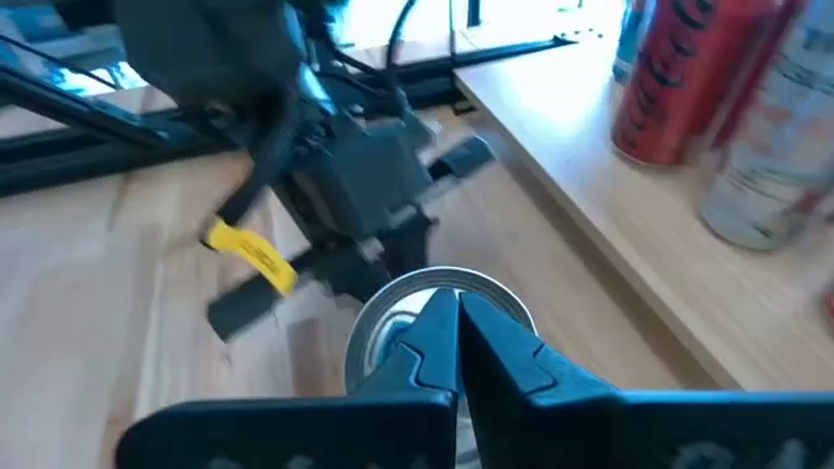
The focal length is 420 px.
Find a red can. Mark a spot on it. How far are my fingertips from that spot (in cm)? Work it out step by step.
Where the fingertips would meet: at (465, 307), depth ≈ 10.9 cm
Red can: at (705, 31), depth ≈ 22.9 cm
Forward = object depth - fingertip depth = 22.9 - 10.9 = 12.0 cm
Right of the fingertips ≈ 14.4 cm
Down from the fingertips ≈ -13.1 cm
Distance = √(forward² + right² + down²) = √(12.0² + 14.4² + (-13.1)²) = 22.9 cm
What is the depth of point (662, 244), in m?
0.235
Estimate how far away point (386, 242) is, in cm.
23.0
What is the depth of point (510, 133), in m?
0.309
